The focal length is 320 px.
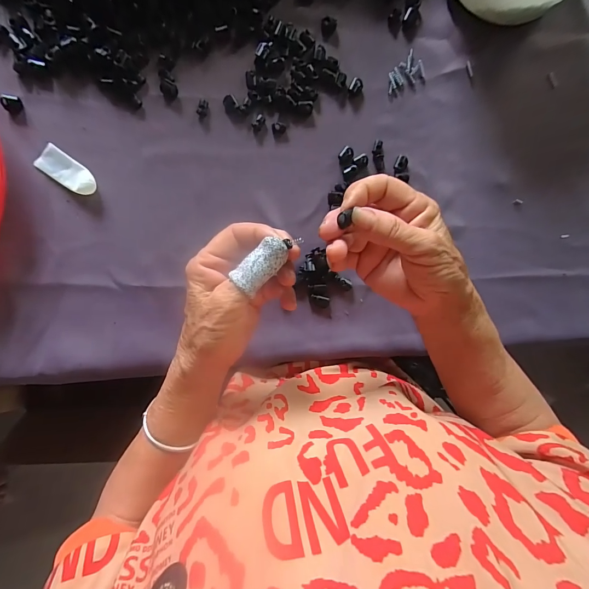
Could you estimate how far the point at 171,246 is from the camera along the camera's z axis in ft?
1.057

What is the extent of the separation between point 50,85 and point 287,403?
366 mm

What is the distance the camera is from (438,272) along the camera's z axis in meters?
0.226

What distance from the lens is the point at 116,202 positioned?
1.025 ft

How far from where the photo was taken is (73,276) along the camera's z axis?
313mm

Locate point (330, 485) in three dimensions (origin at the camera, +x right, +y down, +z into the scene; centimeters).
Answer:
(2.3, 12.2, 20.4)

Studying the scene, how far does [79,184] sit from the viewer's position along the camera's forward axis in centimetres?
30.0

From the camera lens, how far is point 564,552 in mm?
160

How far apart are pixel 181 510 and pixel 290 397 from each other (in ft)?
0.411

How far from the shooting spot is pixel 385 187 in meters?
0.233

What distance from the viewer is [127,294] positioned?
32.1cm

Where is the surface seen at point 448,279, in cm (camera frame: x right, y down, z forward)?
(11.2, -1.1, 23.1)

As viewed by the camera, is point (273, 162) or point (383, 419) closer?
point (383, 419)

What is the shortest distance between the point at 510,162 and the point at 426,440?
31.7cm

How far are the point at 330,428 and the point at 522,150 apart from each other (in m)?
0.360

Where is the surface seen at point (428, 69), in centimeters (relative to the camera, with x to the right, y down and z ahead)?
(13.8, -23.1, 32.8)

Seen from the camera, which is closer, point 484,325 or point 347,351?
point 484,325

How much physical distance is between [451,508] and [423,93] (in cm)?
36.6

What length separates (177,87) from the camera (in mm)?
306

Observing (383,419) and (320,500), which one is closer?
(320,500)

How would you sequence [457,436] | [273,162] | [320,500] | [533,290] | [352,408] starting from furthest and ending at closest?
[533,290]
[273,162]
[352,408]
[457,436]
[320,500]

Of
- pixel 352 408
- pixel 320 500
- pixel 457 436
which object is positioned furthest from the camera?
pixel 352 408

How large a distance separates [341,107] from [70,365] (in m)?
0.378
